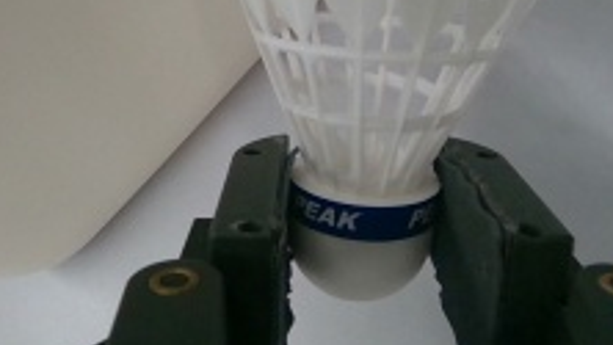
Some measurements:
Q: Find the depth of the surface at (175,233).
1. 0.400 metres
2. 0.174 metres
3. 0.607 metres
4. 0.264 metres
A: 2.
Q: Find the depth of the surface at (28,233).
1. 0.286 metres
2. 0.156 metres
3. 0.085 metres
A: 2.
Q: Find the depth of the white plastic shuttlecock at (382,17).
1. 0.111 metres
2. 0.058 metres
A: 2.
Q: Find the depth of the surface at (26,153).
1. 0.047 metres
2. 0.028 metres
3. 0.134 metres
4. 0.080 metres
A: 3.
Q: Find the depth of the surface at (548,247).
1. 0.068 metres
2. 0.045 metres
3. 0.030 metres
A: 1.
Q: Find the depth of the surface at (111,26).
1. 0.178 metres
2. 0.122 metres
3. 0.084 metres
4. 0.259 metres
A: 2.
